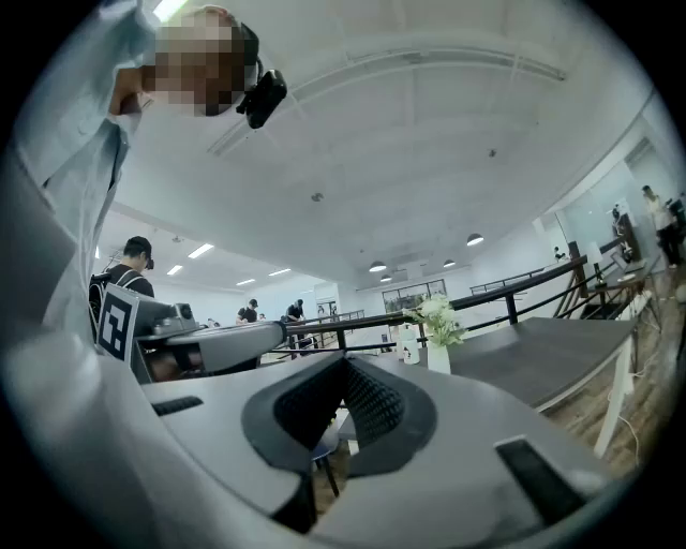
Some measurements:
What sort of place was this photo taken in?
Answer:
A large indoor workspace
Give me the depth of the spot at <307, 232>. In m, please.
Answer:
~4.03 metres
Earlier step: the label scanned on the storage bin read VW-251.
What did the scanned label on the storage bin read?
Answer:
VW-251
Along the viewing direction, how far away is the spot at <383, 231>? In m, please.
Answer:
~5.00 metres
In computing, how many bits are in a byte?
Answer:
Eight bits
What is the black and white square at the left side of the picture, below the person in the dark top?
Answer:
It is a printed square marker with a blocky black and white pattern.
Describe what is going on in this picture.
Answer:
A fisheye camera looks out over a pair of grey gripper jaws with dark textured pads, in a large bright room with a pale ceiling. A person with a blurred face leans in at the upper left, and several other people are further back. To the right of the gripper there is a table and a white vase of pale flowers.
